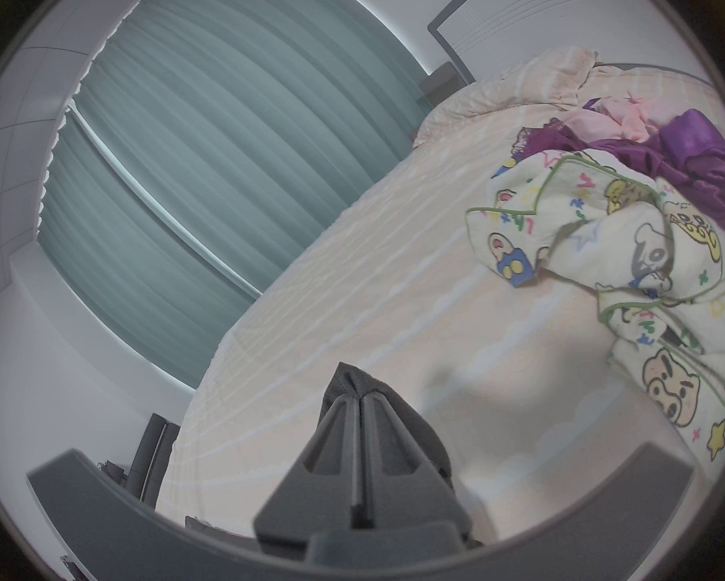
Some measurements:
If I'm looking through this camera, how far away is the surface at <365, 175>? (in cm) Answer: Approximately 113.9 centimeters.
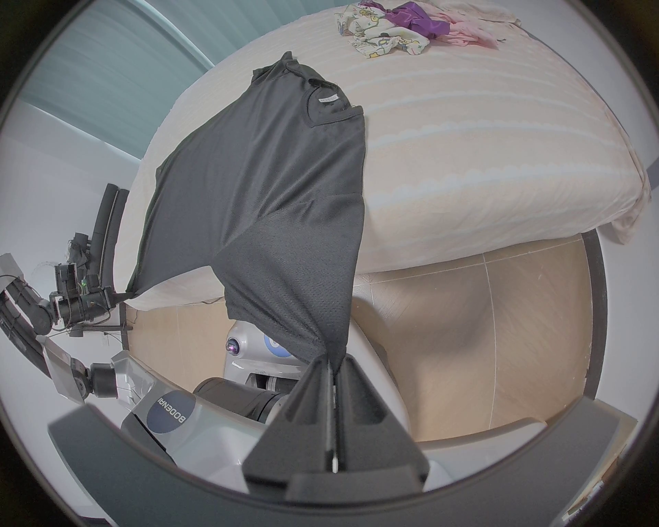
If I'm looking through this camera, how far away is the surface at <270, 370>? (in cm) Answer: Approximately 37.7 centimeters.
